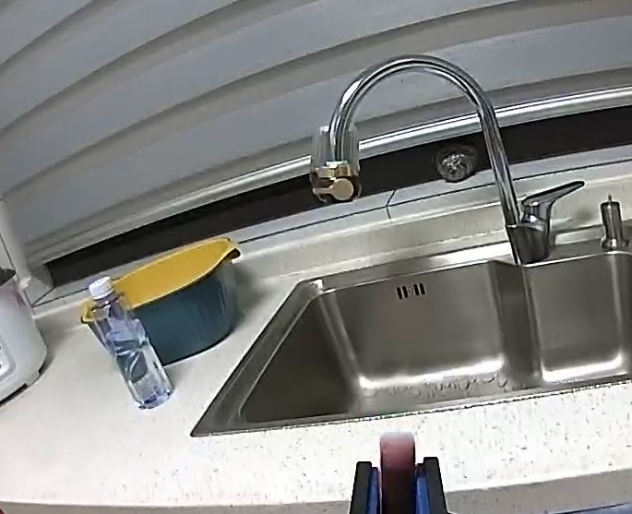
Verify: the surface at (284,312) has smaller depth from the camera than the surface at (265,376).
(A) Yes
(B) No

(B)

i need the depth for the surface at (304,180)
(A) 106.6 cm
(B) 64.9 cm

(A)

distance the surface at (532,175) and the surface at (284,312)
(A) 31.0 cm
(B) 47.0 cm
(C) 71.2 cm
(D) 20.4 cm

(B)

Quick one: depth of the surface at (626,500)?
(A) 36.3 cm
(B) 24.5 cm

(A)

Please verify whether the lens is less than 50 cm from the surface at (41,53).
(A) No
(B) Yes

(A)

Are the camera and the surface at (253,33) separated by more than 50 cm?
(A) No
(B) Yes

(B)

